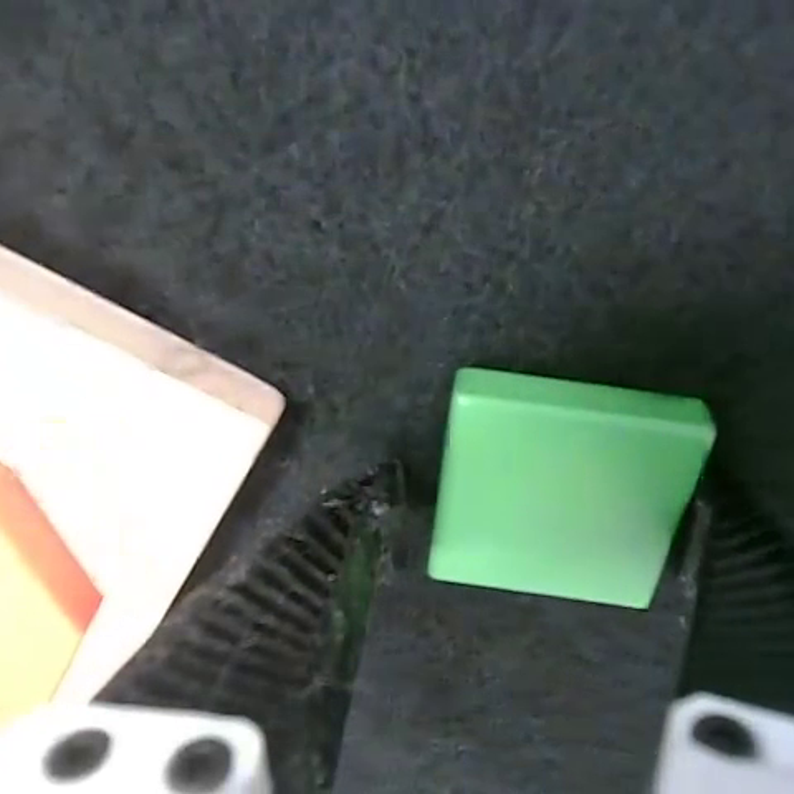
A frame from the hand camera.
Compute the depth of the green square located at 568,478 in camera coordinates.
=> 4.1 inches.
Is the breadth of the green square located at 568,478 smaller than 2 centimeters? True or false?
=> False.
